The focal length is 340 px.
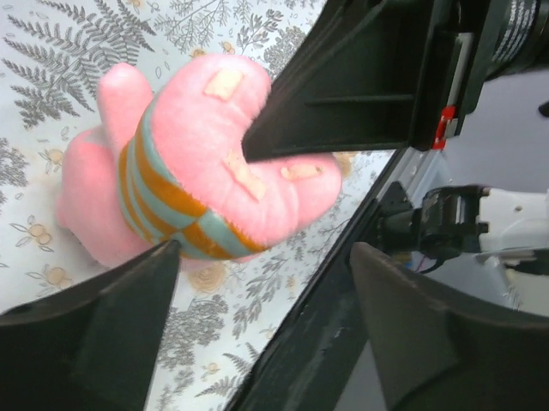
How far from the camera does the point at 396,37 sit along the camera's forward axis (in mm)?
143

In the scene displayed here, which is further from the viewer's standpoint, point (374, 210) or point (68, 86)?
point (374, 210)

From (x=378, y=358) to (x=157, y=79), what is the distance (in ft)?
1.035

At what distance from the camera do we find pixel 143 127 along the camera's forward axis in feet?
0.401

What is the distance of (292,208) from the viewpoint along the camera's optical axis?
0.135 metres

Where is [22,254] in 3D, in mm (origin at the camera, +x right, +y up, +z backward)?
(-179, -34, -243)

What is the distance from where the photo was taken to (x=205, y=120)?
12.0 centimetres

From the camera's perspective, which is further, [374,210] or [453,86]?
[374,210]

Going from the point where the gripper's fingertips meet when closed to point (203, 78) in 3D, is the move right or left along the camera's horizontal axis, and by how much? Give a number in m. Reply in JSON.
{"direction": "left", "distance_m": 0.022}

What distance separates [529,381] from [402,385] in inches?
1.85

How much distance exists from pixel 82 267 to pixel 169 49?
0.751 feet

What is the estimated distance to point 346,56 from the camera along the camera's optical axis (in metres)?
0.139

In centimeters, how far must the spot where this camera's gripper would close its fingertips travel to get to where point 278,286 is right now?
24.4

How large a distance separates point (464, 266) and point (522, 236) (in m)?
0.344

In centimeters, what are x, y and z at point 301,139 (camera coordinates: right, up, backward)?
(1.5, 3.1, -15.1)

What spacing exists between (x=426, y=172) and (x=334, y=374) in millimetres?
424

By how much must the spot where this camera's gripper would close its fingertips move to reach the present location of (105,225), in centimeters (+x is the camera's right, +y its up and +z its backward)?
(-7.8, 1.0, -1.4)

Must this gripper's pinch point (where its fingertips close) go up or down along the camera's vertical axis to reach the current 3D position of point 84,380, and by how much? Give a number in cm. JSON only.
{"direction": "down", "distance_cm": 2.1}

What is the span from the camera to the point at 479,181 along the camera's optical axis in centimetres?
69.1

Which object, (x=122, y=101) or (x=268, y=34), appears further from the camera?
(x=268, y=34)

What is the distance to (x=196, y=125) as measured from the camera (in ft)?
0.391

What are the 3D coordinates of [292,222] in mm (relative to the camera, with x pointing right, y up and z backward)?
(10, -5, -136)

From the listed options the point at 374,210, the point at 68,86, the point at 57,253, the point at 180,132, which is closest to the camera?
the point at 180,132

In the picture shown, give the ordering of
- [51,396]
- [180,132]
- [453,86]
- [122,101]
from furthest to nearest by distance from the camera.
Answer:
[122,101] > [453,86] > [180,132] > [51,396]

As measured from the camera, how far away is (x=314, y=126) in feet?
0.491

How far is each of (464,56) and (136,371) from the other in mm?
167

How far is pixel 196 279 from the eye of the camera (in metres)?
0.323
